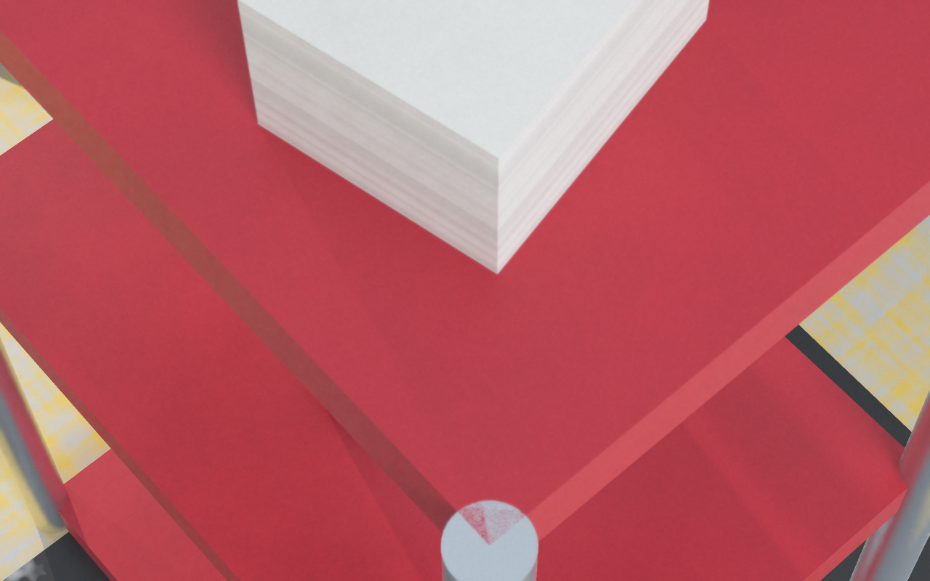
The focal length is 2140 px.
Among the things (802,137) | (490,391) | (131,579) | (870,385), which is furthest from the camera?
(870,385)

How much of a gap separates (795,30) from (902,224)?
0.039 metres

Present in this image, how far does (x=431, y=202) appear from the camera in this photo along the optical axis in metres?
0.342

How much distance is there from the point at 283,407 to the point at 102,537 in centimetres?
21.8

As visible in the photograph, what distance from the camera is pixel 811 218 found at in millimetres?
352

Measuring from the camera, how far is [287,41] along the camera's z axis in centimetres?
33.1

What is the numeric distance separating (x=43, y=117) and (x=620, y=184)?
53.7 centimetres

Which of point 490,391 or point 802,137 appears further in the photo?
point 802,137

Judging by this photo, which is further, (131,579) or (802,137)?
(131,579)

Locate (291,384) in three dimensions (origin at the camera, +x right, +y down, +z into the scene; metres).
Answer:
(-0.045, 0.025, 0.558)

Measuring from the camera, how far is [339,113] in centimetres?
33.9

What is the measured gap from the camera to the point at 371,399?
1.105 feet

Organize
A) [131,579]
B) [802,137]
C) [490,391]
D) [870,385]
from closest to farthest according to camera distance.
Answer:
[490,391] → [802,137] → [131,579] → [870,385]

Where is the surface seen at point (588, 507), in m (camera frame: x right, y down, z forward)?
(0.031, 0.055, 0.540)

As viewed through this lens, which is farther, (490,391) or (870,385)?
(870,385)

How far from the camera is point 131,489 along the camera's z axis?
758 mm

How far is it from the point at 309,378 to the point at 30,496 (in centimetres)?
41.2

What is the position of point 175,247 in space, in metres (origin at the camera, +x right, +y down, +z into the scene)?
(-0.050, -0.007, 0.368)

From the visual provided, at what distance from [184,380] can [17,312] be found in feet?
0.165

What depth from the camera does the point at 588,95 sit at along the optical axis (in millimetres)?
337

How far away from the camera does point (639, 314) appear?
34.4 centimetres

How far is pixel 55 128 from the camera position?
1.956ft
